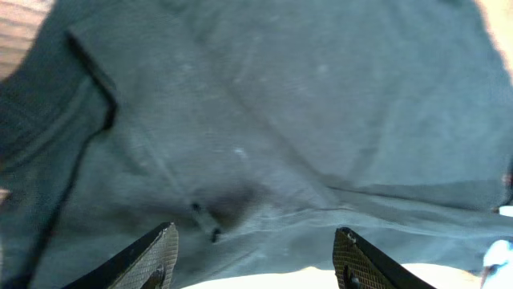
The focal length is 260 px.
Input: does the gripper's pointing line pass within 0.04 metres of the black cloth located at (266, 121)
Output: yes
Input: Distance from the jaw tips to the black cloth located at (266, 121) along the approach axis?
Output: 7.9 centimetres
